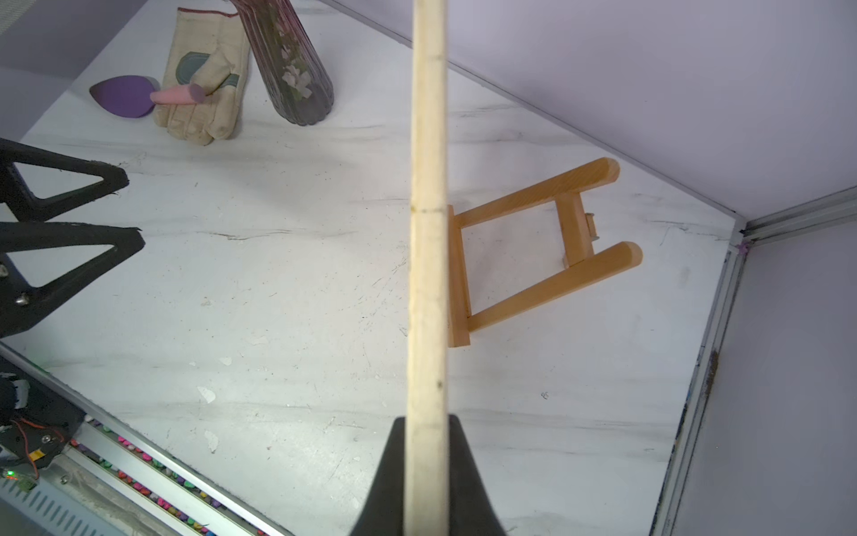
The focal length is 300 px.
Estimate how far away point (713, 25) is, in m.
0.352
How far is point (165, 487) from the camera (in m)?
0.399
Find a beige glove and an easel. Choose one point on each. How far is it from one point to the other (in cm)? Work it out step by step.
Beige glove: pixel (210, 51), depth ≈ 52.4 cm
Easel: pixel (587, 266), depth ≈ 25.9 cm
Difference in the image plane ≈ 62.1 cm
Depth difference = 52.4 - 25.9 = 26.5 cm
Total distance = √(difference in the image plane² + depth difference²) = √(62.1² + 26.5²) = 67.5 cm
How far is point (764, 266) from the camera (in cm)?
51.0
